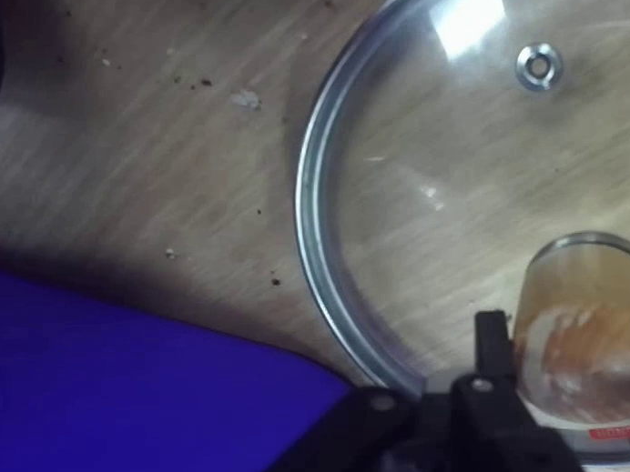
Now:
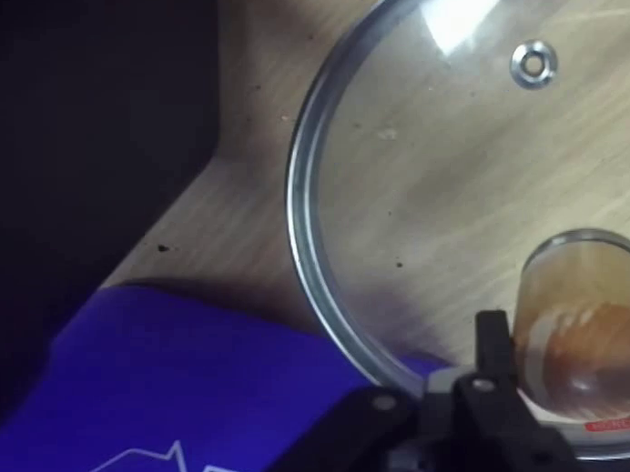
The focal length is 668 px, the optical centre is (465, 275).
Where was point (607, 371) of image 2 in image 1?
moved
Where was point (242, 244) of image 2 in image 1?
[75, 228]
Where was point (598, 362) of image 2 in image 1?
moved
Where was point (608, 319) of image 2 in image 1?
moved
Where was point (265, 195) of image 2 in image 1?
[95, 168]
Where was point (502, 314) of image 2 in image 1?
on the gripper
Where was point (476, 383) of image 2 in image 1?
on the gripper
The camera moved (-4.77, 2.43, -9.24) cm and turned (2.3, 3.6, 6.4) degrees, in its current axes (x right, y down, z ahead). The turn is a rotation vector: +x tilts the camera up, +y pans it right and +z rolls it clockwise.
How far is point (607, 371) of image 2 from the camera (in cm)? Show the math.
Same point in image 1: it moved, so can't triangulate
Depth by eye ≈ 14.6 cm
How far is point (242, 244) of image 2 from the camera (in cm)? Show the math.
Same point in image 1: (75, 228)
Lens distortion: small
Without the rotation = (75, 228) rotated by (-2.3, -3.6, -6.4) degrees = (15, 301)
Shift in x = 15 - 242 = -227 px
Pixels from centre = 15 - 465 = -450 px
Depth = (focal length × move right - pixels from centre × move ahead) / shift = (668 × (-4.77) - (-450) × (-9.24)) / (-227) = (-3186.36 - 4158) / (-227) = -7344.36 / (-227) = 32.4 cm
